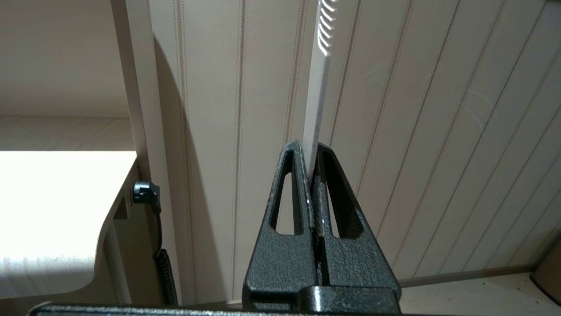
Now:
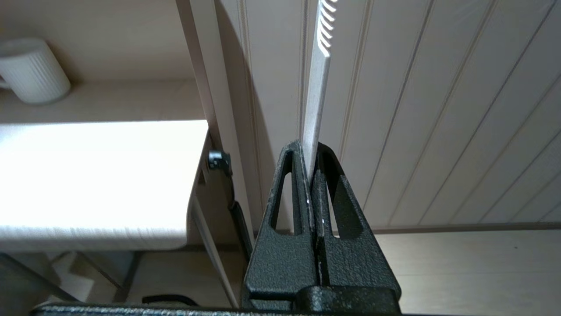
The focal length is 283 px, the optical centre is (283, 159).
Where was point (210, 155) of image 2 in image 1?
[136, 186]
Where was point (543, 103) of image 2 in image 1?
[441, 153]
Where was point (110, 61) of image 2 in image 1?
[27, 94]
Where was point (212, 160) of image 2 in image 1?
[138, 191]
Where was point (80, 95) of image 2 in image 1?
out of view
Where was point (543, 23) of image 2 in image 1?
[427, 87]
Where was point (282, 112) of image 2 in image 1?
[217, 158]
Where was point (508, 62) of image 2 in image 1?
[409, 116]
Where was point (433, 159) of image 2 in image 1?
[364, 207]
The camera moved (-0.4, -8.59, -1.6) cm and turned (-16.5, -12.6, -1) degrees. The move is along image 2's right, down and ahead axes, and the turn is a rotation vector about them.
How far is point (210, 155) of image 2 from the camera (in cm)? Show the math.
Match in image 1: (136, 186)
Lens distortion: small
Without the rotation = (136, 186) rotated by (16.5, 12.6, 1) degrees = (207, 103)
Disparity in y = 103 - 155 = -52 px
Pixels from centre = 103 - 159 = -56 px
Depth = (focal length · move down - pixels from centre · move ahead) / disparity = (283 · (-8.59) - (-56) · (-1.6)) / (-52) = (-2430.97 - 89.6) / (-52) = -2520.57 / (-52) = 48.5 cm
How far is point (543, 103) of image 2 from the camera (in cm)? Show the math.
Match in image 1: (441, 153)
Lens distortion: small
Without the rotation = (441, 153) rotated by (16.5, 12.6, 1) degrees = (549, 64)
Disparity in y = 64 - 103 = -39 px
Pixels from centre = 64 - 159 = -95 px
Depth = (focal length · move down - pixels from centre · move ahead) / disparity = (283 · (-8.59) - (-95) · (-1.6)) / (-39) = (-2430.97 - 152) / (-39) = -2582.97 / (-39) = 66.2 cm
